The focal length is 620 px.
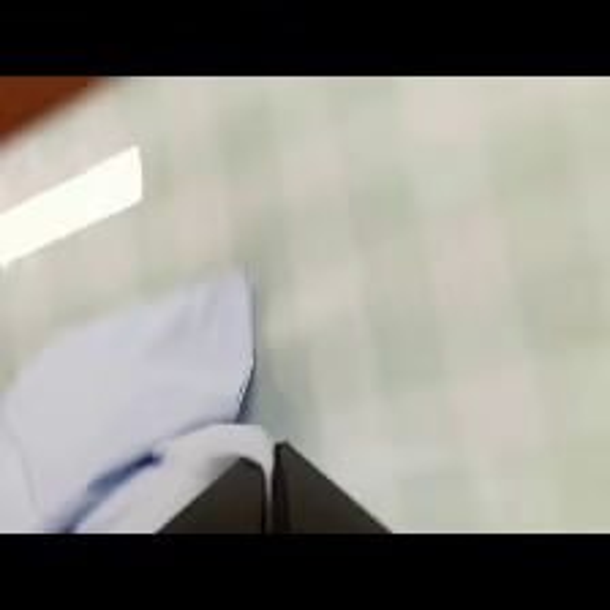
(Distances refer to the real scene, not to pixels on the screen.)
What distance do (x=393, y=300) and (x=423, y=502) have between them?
0.112 meters

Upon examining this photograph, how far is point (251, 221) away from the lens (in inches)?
16.02

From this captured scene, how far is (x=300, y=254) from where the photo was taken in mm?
388

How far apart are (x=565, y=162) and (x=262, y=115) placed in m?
0.188

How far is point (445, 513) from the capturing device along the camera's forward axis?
32.2 centimetres

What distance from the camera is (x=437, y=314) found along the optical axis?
34.5cm

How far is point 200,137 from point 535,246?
9.18 inches

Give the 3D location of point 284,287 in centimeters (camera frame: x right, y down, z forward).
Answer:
(1.2, -3.2, 39.0)

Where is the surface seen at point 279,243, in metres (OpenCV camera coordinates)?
(0.009, -0.060, 0.396)

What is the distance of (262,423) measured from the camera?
381 millimetres

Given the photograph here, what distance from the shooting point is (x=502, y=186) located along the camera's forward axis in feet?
1.120

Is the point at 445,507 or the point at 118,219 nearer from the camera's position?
the point at 445,507

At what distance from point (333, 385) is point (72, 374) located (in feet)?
0.635

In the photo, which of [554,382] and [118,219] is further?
[118,219]

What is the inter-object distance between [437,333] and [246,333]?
0.119m

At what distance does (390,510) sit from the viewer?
335 mm

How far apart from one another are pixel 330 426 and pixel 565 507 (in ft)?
0.411

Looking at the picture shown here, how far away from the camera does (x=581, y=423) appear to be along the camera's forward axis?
302 millimetres

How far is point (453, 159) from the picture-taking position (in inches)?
13.85

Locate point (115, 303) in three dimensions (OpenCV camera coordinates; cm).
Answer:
(-10.7, -2.5, 44.9)

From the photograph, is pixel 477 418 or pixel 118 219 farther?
pixel 118 219
